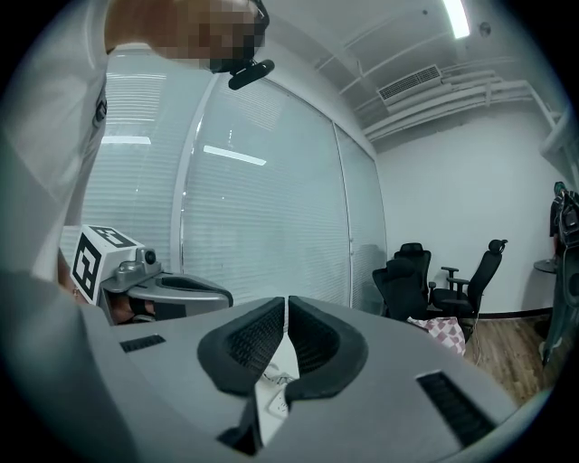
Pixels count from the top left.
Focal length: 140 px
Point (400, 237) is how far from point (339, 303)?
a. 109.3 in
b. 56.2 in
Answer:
b
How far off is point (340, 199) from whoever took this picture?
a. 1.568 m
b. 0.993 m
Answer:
b
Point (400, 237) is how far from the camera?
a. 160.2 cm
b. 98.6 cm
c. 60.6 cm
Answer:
a
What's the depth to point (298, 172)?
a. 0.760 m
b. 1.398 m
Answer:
a
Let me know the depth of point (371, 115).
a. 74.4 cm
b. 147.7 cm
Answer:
b
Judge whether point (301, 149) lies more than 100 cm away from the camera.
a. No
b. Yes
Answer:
a
